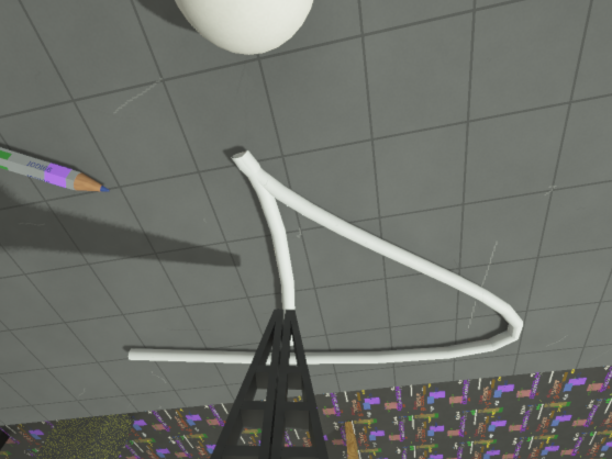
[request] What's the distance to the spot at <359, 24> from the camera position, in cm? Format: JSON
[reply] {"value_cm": 11}
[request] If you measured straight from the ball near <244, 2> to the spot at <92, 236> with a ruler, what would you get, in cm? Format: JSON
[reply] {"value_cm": 13}
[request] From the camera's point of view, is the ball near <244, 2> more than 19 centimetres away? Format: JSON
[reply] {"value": false}
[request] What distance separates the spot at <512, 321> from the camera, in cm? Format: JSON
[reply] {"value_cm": 18}
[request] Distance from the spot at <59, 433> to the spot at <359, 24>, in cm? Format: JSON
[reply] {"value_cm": 211}
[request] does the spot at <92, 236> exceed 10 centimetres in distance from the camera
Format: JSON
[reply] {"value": true}
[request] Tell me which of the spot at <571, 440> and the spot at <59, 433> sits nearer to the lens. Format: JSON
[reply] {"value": "spot at <59, 433>"}
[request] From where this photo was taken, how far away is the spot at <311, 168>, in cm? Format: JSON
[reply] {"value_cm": 14}
